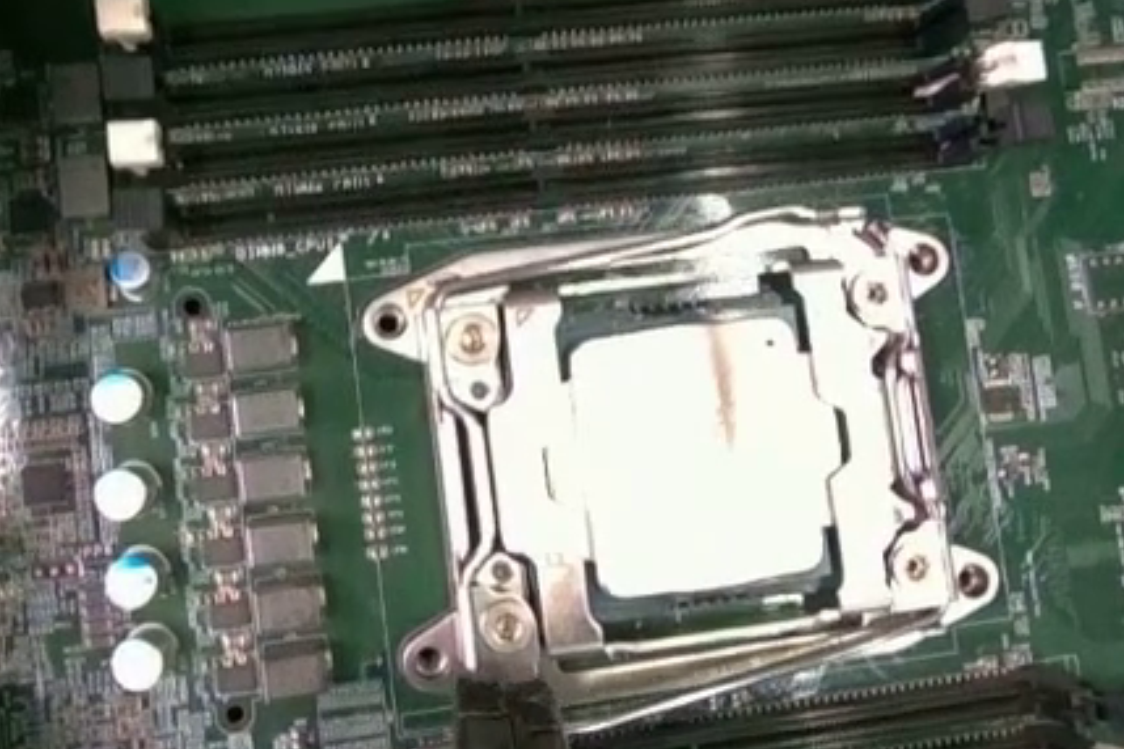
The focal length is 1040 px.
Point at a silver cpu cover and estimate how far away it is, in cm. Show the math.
Position in the image: (690, 485)
Edge pixels: (444, 503), (929, 433)
Apparent size = sqrt((929 - 444)^2 + (503 - 433)^2) = 490 px
True size ≈ 8.3 cm
Distance from the camera = focal length * true size / apparent size = 1040 * 8.3 / 490 = 17.6 cm
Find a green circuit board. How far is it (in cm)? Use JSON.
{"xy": [1104, 326], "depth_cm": 18.4}
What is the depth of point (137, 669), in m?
0.158
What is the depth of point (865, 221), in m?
0.181
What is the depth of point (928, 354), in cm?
18.1
